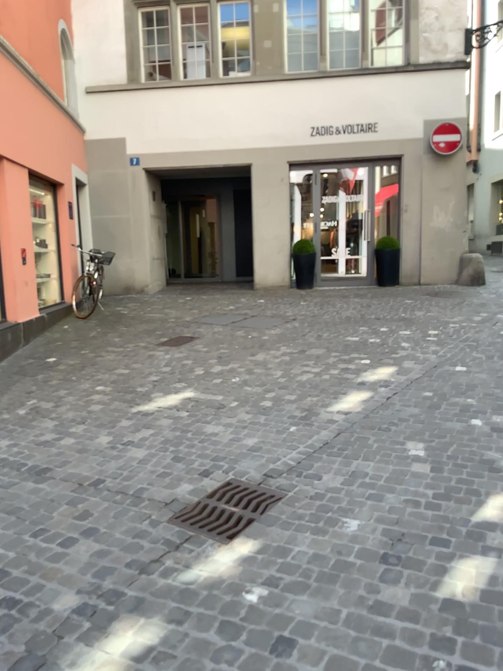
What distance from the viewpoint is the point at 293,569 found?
225 cm

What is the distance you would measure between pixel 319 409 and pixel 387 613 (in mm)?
2208

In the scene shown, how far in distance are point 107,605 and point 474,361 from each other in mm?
3899

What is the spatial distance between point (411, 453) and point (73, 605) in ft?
6.59

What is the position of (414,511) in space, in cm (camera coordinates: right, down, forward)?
(76, 84, 263)

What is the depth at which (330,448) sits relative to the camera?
3.42 metres

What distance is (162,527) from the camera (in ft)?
8.66

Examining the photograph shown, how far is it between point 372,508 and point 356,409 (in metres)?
1.43

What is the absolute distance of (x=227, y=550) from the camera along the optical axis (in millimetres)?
2412

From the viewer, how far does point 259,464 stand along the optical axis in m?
3.27

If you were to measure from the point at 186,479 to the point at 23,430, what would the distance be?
1.58 metres

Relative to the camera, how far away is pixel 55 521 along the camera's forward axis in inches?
107

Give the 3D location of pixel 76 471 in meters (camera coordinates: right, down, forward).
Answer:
(-1.04, 0.81, 3.27)

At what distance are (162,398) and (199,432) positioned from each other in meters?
0.84

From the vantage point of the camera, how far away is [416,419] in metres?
3.78

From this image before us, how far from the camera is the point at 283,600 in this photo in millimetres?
2053

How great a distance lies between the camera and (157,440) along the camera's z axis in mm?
3678

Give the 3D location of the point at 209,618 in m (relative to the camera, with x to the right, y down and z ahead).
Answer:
(-0.15, 1.02, 1.98)
